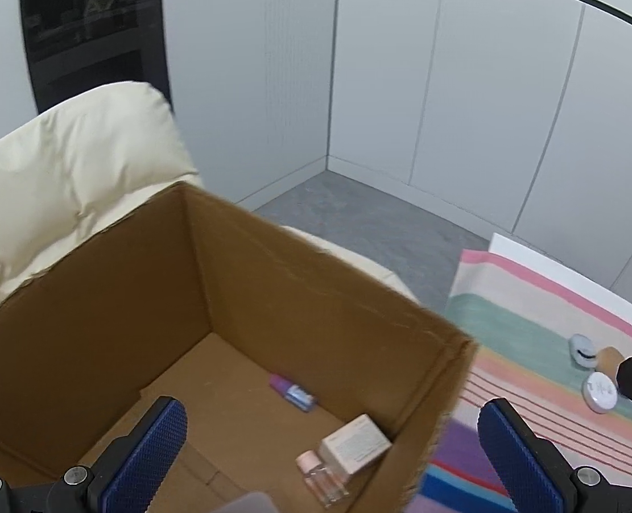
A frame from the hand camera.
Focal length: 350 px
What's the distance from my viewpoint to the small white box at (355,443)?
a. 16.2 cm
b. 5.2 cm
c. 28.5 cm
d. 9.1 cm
c. 28.5 cm
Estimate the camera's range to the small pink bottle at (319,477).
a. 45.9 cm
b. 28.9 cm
b. 28.9 cm
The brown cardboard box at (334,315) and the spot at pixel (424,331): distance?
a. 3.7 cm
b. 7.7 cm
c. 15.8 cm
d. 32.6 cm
b. 7.7 cm
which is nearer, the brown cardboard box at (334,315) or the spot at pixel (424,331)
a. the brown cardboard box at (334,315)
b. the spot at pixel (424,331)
b. the spot at pixel (424,331)
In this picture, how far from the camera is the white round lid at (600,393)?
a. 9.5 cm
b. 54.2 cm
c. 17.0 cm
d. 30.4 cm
d. 30.4 cm
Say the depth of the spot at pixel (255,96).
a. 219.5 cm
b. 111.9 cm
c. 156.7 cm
b. 111.9 cm
